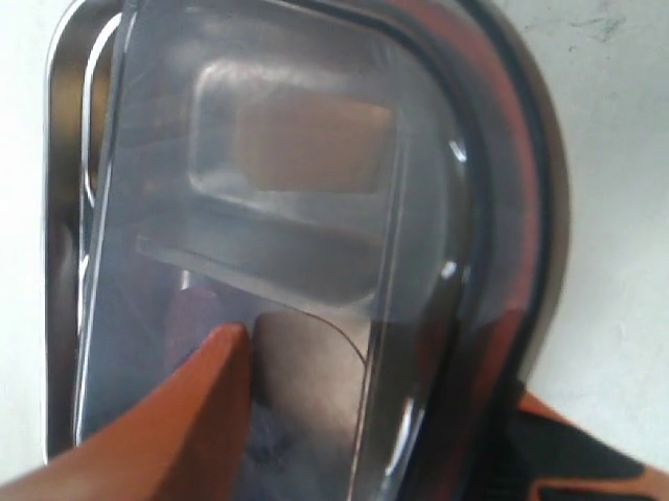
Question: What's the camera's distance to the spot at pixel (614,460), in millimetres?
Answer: 67 mm

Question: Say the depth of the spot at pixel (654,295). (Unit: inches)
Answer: 5.8 in

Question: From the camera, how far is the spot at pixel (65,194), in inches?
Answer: 7.9 in

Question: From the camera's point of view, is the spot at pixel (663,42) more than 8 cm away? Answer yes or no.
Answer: yes

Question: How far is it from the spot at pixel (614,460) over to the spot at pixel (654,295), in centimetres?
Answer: 9.8 cm

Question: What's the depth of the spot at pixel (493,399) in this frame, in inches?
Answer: 3.3 in

